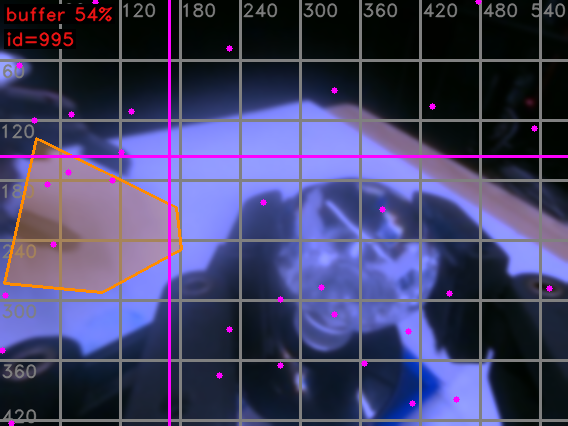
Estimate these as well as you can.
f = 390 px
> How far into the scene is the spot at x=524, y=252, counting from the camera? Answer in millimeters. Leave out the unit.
376
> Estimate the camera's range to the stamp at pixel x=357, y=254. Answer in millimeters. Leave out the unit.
80
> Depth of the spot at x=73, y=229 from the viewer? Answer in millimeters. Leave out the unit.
379
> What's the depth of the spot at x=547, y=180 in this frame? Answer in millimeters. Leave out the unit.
1749
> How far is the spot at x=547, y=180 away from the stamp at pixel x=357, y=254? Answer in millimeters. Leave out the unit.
2094
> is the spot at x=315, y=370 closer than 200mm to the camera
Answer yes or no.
Yes.
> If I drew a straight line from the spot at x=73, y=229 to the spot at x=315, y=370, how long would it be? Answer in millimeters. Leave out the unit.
344
